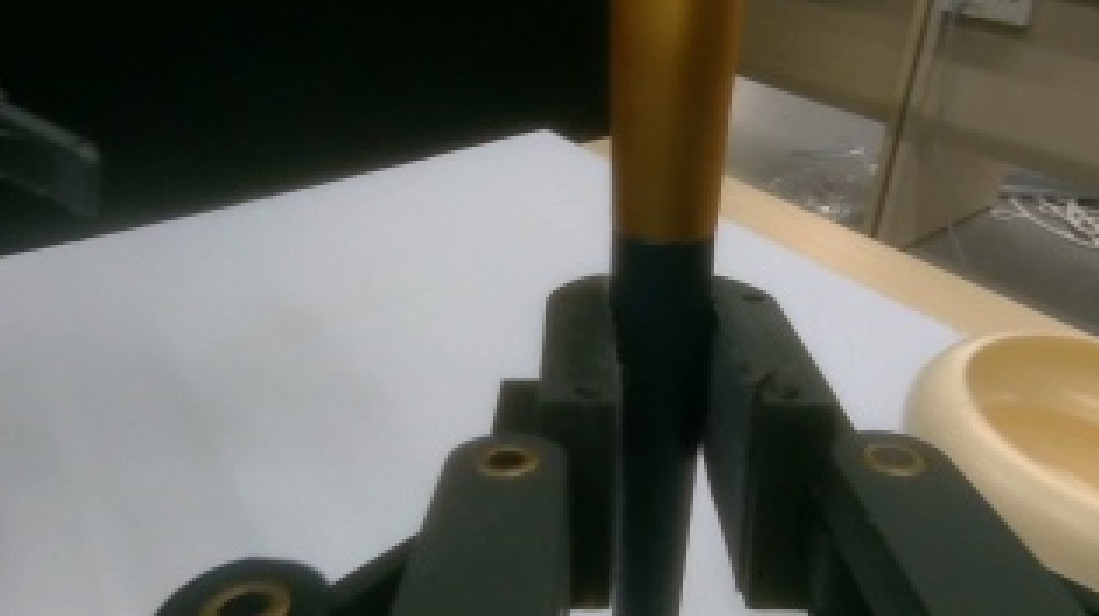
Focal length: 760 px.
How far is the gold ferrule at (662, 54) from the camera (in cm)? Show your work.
Actual size ≈ 1.2 cm
Endpoints: (614, 54), (736, 54)
Size in pixels = 736 - 614 = 122 px
Distance from the camera = focal length × actual size / size in pixels = 760 × 1.2 / 122 = 7.5 cm
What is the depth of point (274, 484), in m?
0.32
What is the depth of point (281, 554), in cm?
28.6
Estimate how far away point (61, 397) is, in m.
0.36
